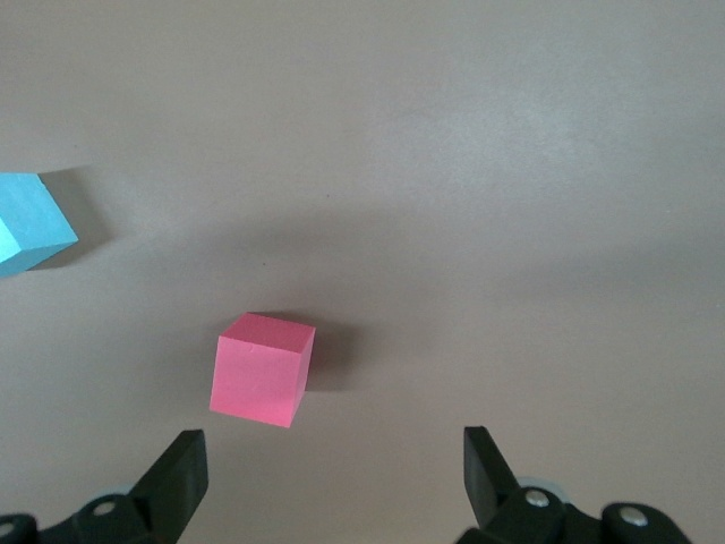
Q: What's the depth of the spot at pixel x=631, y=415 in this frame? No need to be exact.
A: 37 centimeters.
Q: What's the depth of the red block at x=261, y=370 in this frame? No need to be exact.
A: 31 centimeters.
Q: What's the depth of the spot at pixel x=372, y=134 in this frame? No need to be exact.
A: 33 centimeters.
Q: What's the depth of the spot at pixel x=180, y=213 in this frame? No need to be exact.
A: 35 centimeters.
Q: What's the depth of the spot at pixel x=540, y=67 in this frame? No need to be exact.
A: 32 centimeters.
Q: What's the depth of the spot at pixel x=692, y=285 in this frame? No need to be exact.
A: 34 centimeters.
